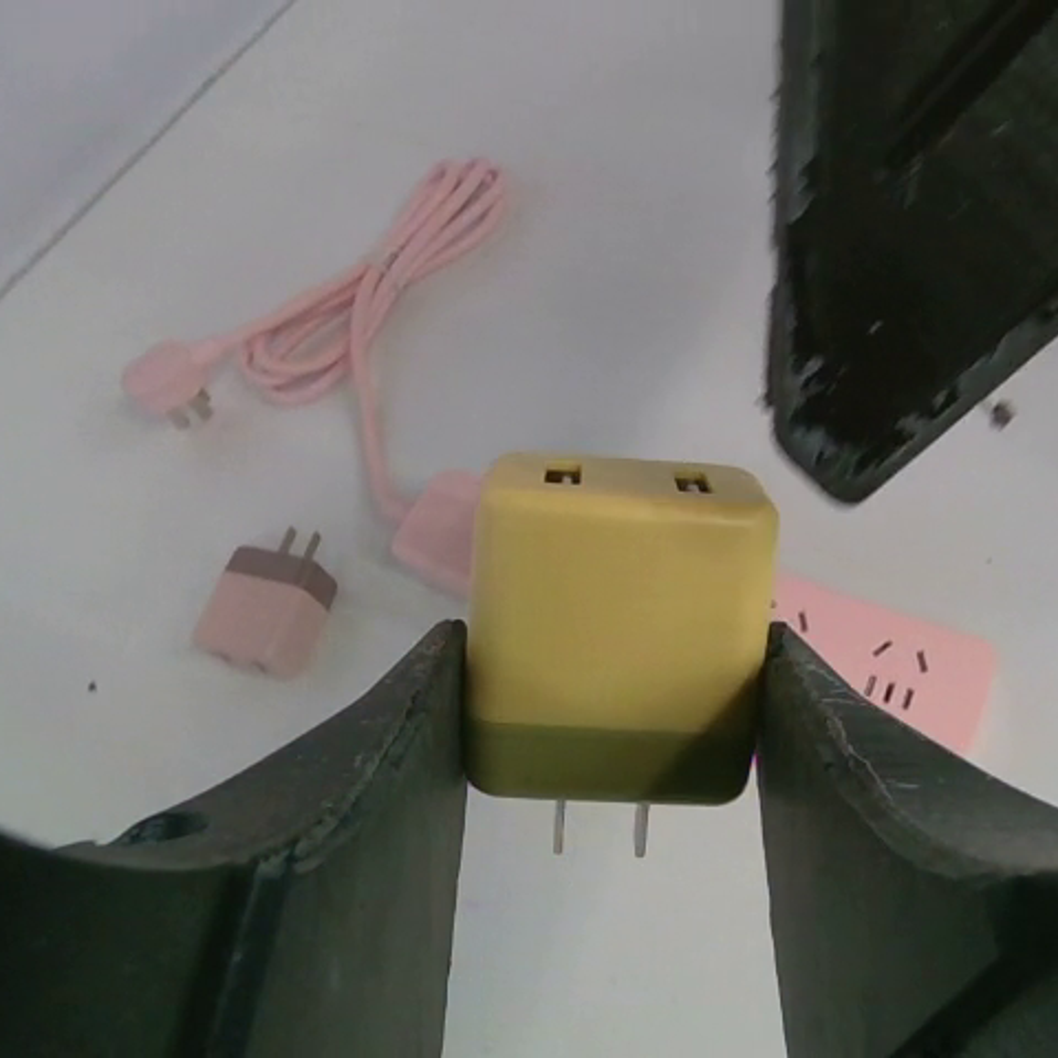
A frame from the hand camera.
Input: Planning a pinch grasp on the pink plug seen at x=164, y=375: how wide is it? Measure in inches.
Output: Roughly 1.5 inches
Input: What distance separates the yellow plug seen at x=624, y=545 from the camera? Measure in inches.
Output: Roughly 4.7 inches
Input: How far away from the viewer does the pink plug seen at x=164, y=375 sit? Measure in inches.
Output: Roughly 17.6 inches
